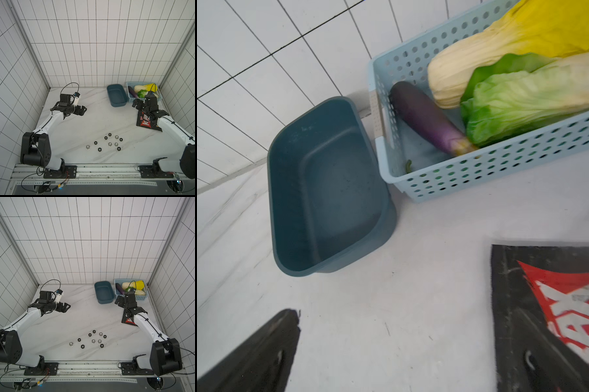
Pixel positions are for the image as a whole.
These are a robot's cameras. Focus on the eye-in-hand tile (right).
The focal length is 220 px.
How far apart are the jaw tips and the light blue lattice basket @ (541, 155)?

Approximately 23.6cm.

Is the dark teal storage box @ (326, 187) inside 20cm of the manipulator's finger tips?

No

